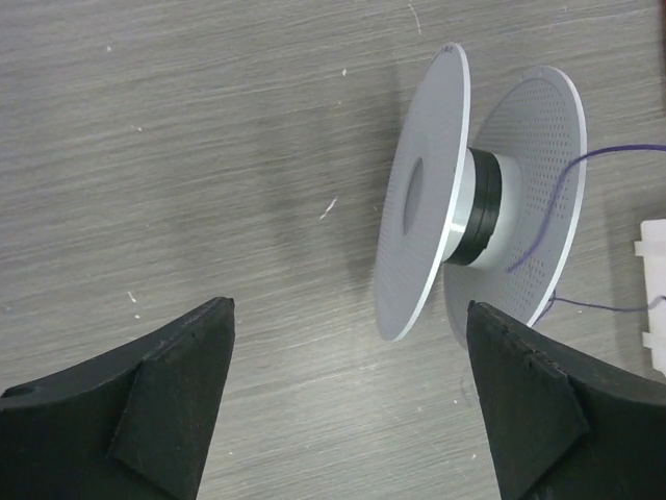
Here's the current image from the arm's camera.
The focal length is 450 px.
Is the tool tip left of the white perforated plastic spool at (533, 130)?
yes
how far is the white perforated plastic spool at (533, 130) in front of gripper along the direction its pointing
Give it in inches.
6.0 inches along the approach axis.
